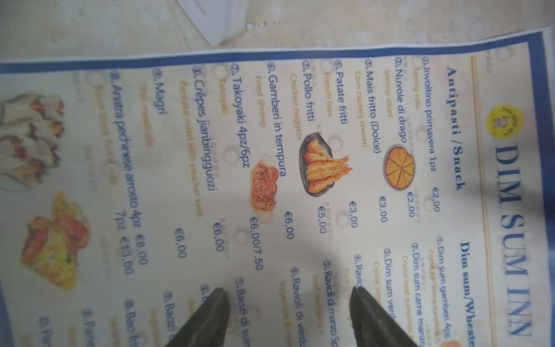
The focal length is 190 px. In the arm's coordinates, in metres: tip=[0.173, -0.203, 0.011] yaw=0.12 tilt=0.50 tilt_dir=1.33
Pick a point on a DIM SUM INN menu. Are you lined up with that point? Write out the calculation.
DIM SUM INN menu: at (288, 177)
Where the gripper would land: (284, 293)
Error right in the image ≈ 0.000 m
Error up in the image ≈ 0.053 m
Image right, in the arm's axes = (cos(yaw), sin(yaw)) = (cos(0.12), sin(0.12)) = (0.993, 0.120)
Image up, in the arm's axes = (-sin(yaw), cos(yaw)) = (-0.120, 0.993)
Move = error right × image right + error up × image up = 0.000 × (0.993, 0.120) + 0.053 × (-0.120, 0.993) = (-0.006, 0.053) m
Goal = tip + move = (0.173, -0.203) + (-0.006, 0.053) = (0.167, -0.150) m
Length of the move = √((-0.006)² + 0.053²) = 0.053 m
Lined up (within 0.02 m)? 0.053 ≥ 0.02, so no
